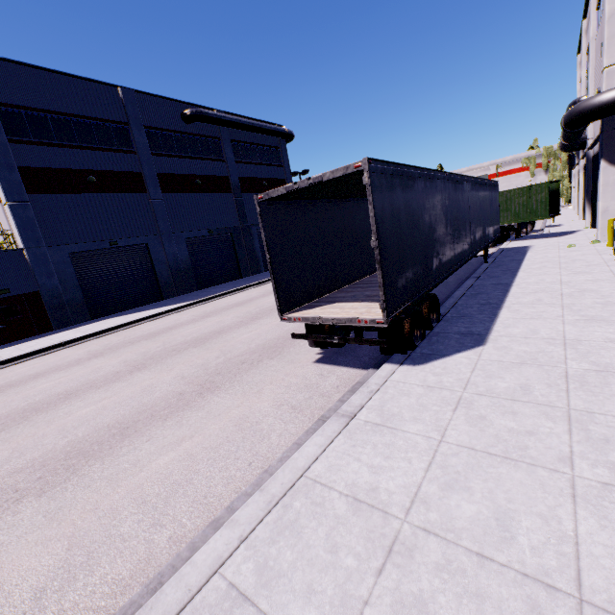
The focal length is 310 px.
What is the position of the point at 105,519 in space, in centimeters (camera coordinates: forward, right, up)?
(393, -258, -271)

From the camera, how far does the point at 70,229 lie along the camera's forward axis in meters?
19.2

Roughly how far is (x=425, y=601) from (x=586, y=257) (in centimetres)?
1497

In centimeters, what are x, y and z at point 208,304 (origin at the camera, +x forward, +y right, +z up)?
(1956, -633, 21)

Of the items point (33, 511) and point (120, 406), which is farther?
point (120, 406)

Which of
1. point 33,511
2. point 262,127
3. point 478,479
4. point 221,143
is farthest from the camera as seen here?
point 262,127

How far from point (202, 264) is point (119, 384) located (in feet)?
64.2

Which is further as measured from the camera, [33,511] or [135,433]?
[135,433]

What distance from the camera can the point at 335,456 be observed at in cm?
390

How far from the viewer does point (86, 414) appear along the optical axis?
702 centimetres

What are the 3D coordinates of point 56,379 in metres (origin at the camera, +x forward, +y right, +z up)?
(9.99, -8.17, -2.33)

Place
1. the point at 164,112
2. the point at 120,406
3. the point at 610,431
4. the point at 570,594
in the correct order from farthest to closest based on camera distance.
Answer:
the point at 164,112 → the point at 120,406 → the point at 610,431 → the point at 570,594

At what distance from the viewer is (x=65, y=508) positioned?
423cm

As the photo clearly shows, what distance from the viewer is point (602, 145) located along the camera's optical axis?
1385cm

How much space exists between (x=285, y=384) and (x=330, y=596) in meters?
4.36

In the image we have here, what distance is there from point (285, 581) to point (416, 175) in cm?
708

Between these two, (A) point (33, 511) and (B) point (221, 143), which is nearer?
(A) point (33, 511)

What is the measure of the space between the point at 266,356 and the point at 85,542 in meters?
5.39

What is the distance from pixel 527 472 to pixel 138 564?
418cm

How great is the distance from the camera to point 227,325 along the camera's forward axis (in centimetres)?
1304

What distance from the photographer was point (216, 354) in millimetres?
9562

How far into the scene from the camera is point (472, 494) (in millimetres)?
3055

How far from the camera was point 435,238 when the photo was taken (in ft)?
25.6
